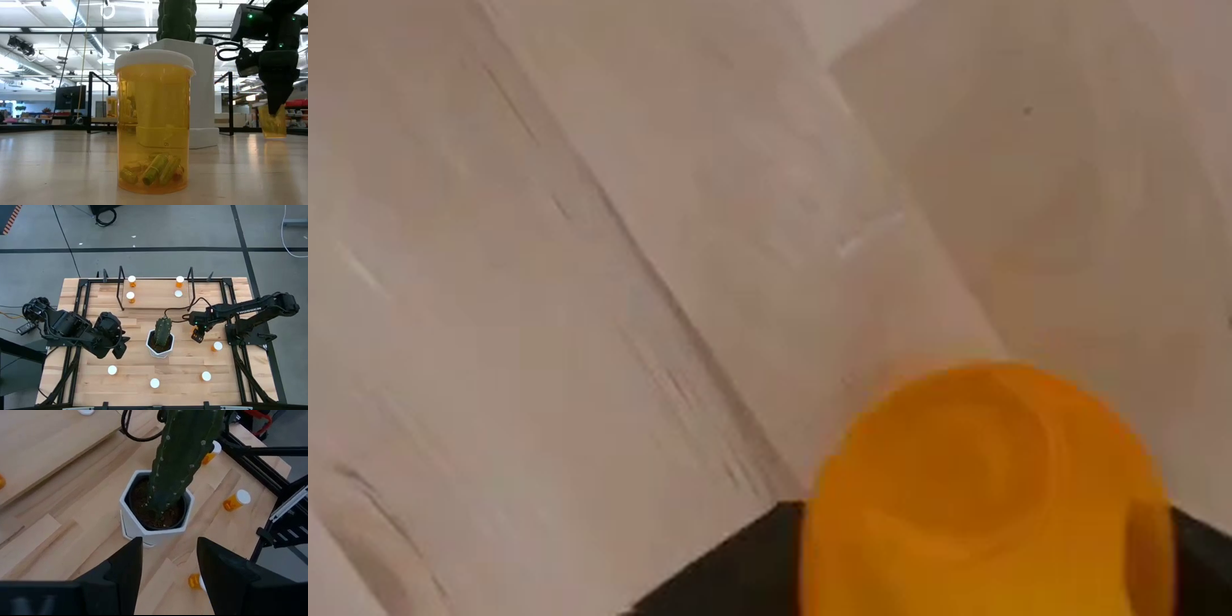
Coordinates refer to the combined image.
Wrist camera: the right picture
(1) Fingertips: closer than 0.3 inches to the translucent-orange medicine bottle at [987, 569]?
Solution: no
